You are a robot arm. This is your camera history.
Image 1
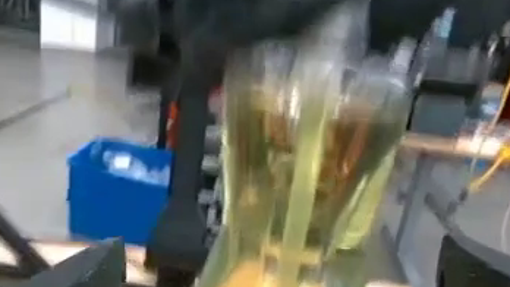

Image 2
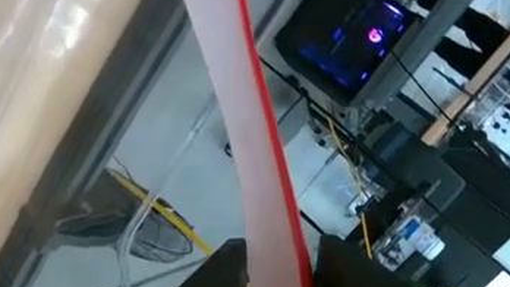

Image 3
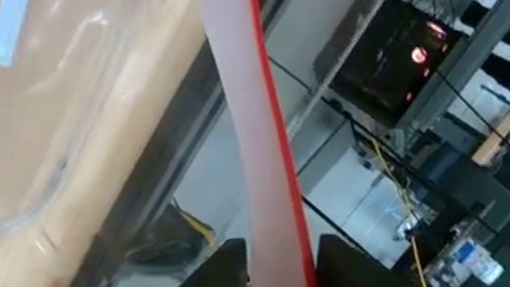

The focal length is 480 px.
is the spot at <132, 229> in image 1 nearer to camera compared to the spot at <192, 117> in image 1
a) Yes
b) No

b

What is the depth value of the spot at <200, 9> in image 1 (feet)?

0.6 feet

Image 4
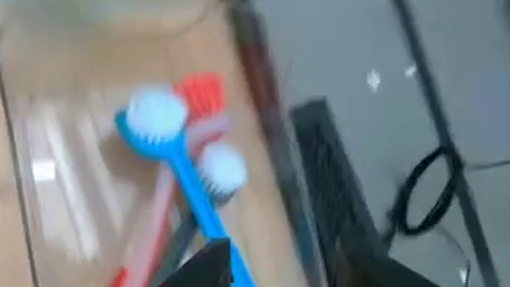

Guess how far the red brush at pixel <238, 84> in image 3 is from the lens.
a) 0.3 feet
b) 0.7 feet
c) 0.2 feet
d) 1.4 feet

a

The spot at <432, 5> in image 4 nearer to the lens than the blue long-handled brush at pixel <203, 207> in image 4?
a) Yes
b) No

b

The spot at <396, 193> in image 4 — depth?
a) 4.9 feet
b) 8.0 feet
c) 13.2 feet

a

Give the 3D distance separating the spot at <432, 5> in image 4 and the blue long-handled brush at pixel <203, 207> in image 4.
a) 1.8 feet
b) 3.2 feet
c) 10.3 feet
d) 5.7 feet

d

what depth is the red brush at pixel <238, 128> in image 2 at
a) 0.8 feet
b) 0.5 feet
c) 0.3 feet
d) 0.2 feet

c

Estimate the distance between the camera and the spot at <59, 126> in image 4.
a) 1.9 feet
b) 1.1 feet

b

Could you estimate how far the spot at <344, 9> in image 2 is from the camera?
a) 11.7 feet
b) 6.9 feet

b

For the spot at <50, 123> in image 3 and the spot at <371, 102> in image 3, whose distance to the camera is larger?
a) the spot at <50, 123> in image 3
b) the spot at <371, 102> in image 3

b

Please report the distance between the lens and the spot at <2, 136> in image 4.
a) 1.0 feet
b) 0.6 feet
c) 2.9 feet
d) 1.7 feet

a

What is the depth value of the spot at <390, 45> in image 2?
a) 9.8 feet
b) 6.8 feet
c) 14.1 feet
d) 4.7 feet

b

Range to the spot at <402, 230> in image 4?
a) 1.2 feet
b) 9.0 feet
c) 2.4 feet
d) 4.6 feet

d

